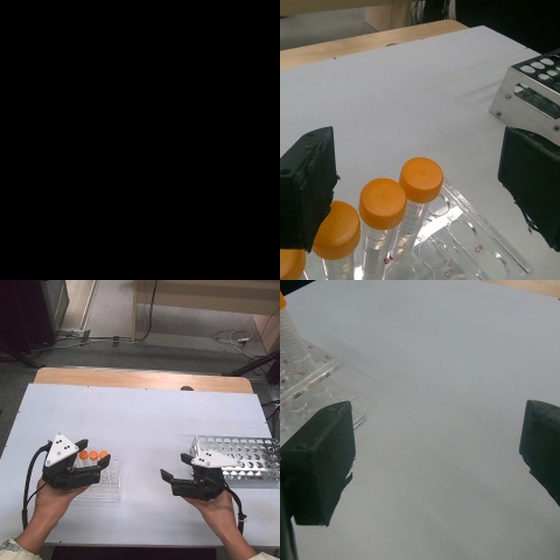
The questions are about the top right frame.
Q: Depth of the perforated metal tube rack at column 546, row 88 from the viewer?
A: approx. 31.0 centimeters
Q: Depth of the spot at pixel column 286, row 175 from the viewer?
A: approx. 6.1 centimeters
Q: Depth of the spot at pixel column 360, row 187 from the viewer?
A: approx. 25.1 centimeters
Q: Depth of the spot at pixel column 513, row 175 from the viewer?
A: approx. 9.7 centimeters
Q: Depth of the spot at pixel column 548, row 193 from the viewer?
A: approx. 8.1 centimeters
